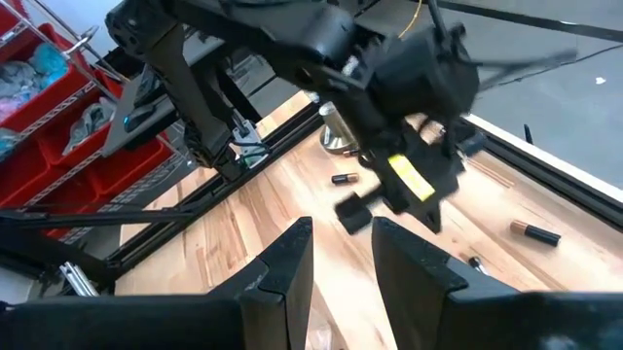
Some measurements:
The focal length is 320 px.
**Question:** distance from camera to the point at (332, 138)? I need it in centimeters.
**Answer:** 62.4

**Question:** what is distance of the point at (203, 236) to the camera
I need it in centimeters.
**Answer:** 64.9

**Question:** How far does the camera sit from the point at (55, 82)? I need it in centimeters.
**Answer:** 175.9

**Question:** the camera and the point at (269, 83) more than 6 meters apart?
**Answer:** No

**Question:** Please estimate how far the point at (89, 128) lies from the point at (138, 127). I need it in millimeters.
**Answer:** 1261

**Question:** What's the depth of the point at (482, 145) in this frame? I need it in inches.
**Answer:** 13.4

